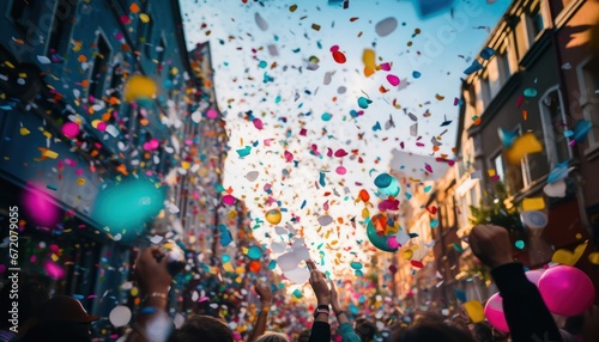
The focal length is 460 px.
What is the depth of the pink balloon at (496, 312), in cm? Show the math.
Endpoints: (496, 292), (505, 333)
Real size ≈ 32.1 cm
Size in pixels = sqrt((505 - 496)^2 + (333 - 292)^2) = 42 px
Depth = focal length * real size / size in pixels = 460 * 32.1 / 42 = 351.6 cm
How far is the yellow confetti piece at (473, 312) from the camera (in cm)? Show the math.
Endpoints: (470, 300), (480, 322)
Real size ≈ 20.6 cm
Size in pixels = sqrt((480 - 470)^2 + (322 - 300)^2) = 24 px
Depth = focal length * real size / size in pixels = 460 * 20.6 / 24 = 394.8 cm
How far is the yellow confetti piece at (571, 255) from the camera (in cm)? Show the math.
Endpoints: (551, 258), (586, 249)
Real size ≈ 27.5 cm
Size in pixels = sqrt((586 - 551)^2 + (258 - 249)^2) = 36 px
Depth = focal length * real size / size in pixels = 460 * 27.5 / 36 = 351.4 cm
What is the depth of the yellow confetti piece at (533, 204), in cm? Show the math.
Endpoints: (521, 205), (545, 203)
Real size ≈ 27.1 cm
Size in pixels = sqrt((545 - 521)^2 + (205 - 203)^2) = 24 px
Depth = focal length * real size / size in pixels = 460 * 27.1 / 24 = 519.4 cm
